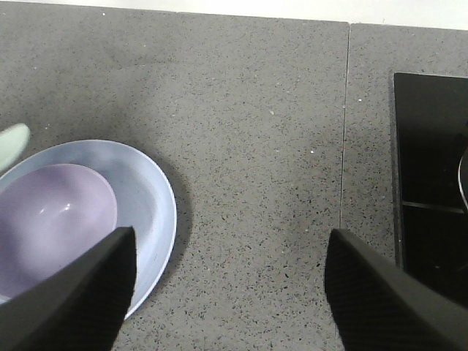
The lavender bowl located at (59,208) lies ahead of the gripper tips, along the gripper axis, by 255 mm.
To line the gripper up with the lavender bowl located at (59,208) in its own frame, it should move 188 mm to the left and 115 mm down.
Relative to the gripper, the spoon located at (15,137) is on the left.
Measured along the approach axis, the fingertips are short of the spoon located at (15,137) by 348 mm.
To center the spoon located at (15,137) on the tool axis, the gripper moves 275 mm to the left and 61 mm down.
